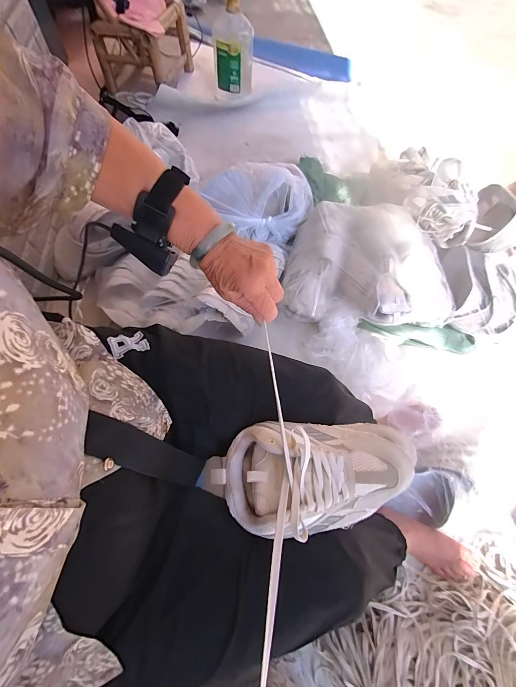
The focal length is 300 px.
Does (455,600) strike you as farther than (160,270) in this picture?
Yes

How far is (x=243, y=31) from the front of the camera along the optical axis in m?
1.21

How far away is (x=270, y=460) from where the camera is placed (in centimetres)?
35.6

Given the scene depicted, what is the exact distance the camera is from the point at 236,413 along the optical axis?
1.264 feet

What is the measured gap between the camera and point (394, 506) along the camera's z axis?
0.68m

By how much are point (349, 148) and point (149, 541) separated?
158.5 cm

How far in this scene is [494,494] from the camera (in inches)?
30.31

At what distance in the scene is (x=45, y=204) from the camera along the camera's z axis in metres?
0.26

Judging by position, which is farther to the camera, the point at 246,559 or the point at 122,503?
the point at 246,559

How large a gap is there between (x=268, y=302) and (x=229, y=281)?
0.161ft

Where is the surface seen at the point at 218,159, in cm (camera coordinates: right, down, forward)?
(-17.0, -79.6, 131.2)

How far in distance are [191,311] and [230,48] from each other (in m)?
1.27

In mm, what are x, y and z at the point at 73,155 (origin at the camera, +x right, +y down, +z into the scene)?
(-156, -158, 255)

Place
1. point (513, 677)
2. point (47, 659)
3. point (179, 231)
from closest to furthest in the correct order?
1. point (47, 659)
2. point (179, 231)
3. point (513, 677)

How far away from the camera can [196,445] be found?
0.36 m

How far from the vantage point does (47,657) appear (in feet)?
0.67

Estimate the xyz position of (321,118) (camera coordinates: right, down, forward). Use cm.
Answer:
(30.3, -108.3, 145.6)

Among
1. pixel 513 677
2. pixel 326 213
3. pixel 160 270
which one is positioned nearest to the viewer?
pixel 160 270

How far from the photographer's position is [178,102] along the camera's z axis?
4.335 feet

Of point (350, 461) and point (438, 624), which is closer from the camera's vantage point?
point (350, 461)

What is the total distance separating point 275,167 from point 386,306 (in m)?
0.46

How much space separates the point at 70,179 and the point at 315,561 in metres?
0.47

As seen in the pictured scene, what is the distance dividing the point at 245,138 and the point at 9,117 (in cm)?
128.4
